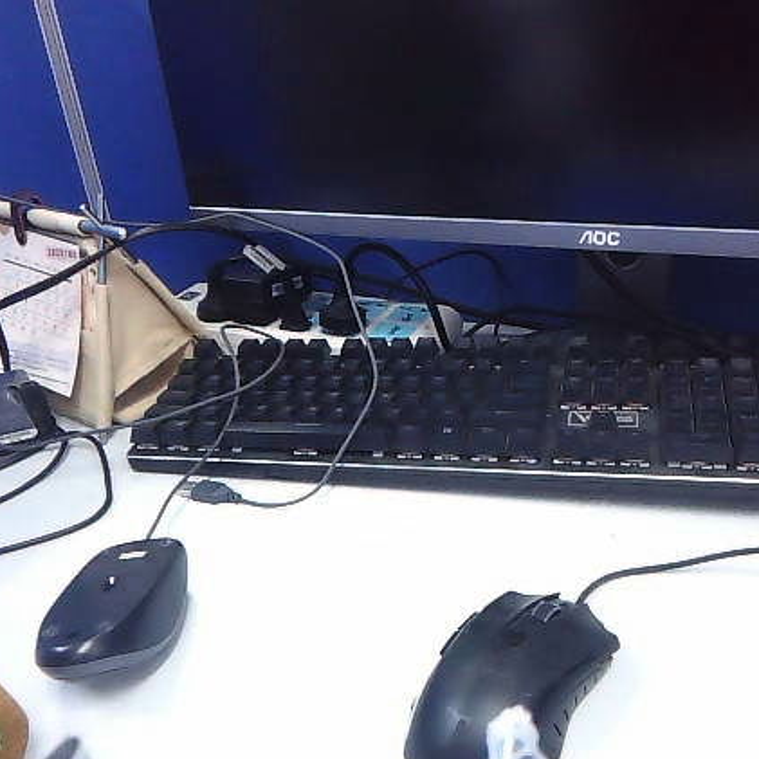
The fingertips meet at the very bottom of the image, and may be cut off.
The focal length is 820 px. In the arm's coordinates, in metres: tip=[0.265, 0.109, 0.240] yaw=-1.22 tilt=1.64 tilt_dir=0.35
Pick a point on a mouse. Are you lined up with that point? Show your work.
Mouse: at (532, 653)
Going straight down, the gripper lands: below the image
Gap right in the image: about 0.057 m
Gap up in the image: about 0.208 m
Image right, in the arm's axes = (cos(yaw), sin(yaw)) = (cos(-1.22), sin(-1.22)) = (0.344, -0.939)
Image up, in the arm's axes = (-sin(yaw), cos(yaw)) = (0.939, 0.344)
Move = gap right * image right + gap up * image up = 0.057 * (0.344, -0.939) + 0.208 * (0.939, 0.344) = (0.215, 0.018) m
Target = tip + move = (0.265, 0.109) + (0.215, 0.018) = (0.480, 0.127) m
Distance to move = sqrt(0.215^2 + 0.018^2) = 0.216 m
Lined up (within 0.02 m)? 0.216 >= 0.02, so no
